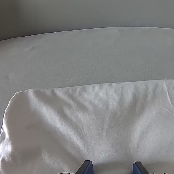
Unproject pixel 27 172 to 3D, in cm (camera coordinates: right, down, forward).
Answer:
(-5.5, 7.3, 14.7)

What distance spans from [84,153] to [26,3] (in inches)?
20.20

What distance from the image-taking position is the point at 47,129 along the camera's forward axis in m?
0.20

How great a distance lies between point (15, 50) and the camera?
425mm

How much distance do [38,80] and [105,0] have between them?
0.33 meters

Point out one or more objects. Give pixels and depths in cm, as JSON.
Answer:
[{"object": "white garment", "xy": [137, 118], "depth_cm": 20.4}, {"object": "grey sofa seat", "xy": [87, 56], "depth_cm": 35.2}]

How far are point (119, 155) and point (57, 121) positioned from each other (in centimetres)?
8.2

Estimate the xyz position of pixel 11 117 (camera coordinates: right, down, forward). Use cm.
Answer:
(-9.5, 3.3, 21.6)

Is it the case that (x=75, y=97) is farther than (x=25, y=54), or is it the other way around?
(x=25, y=54)

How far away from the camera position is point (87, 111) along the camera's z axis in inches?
8.58

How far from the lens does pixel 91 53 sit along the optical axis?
360 mm

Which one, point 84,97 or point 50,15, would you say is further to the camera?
point 50,15

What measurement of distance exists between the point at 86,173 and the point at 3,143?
11.6 cm

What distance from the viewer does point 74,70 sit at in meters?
0.32

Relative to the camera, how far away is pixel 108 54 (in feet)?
1.15

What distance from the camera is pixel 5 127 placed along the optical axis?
202 mm

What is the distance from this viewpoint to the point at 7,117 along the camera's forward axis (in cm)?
21.5

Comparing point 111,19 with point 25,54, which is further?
point 111,19
